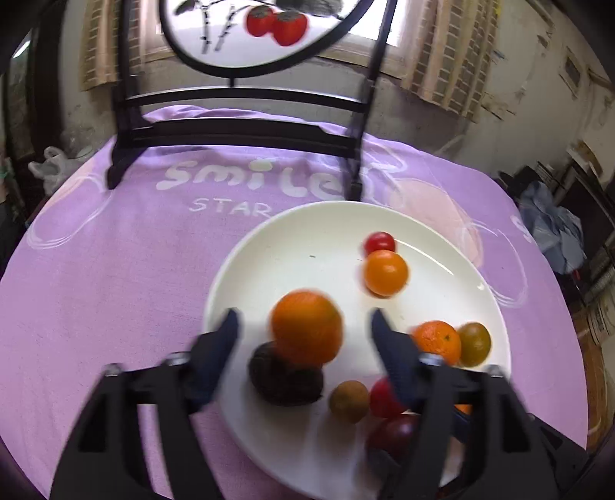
the blurred orange seen at column 307, row 327 compared to the white plate seen at column 269, row 250, nearer:
The blurred orange.
straight-line distance the dark rough fruit seen at column 285, row 379 to the white plate seen at column 269, row 250:
10.5cm.
farthest of the spot at pixel column 389, row 449 and the spot at pixel column 199, row 120:
The spot at pixel column 199, row 120.
the spot at pixel column 363, row 396 to the blurred orange seen at column 307, row 327 dist:
6.2cm.
line length the spot at pixel column 309, row 76 to the spot at pixel column 389, row 449:
97.4cm.
Distance (the spot at pixel column 147, row 225, the spot at pixel column 316, row 352):
20.8cm.
